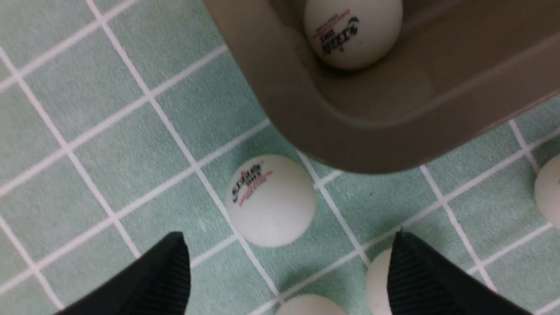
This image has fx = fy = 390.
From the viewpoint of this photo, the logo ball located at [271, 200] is 15.9 centimetres away.
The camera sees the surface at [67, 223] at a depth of 19.6 centimetres.
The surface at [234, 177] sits 17.1 centimetres from the camera.
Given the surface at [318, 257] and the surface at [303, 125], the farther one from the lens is the surface at [318, 257].
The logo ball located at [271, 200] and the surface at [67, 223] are 10.9 centimetres apart.
